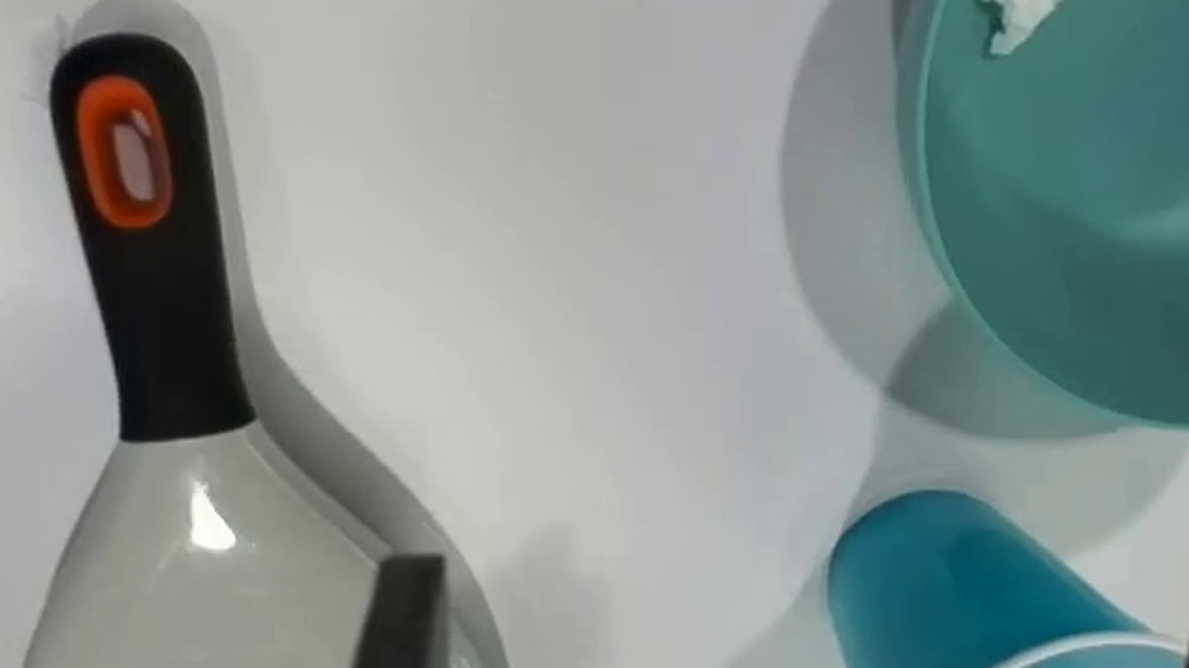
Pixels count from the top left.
[request] What's the overall length of the brush handle?
(A) 1.1in (B) 4.0in (C) 2.1in
[reply] (B)
[request] How far should the jaws open to grab the brush handle?
(A) 0.7in (B) 1.4in (C) 0.4in
[reply] (B)
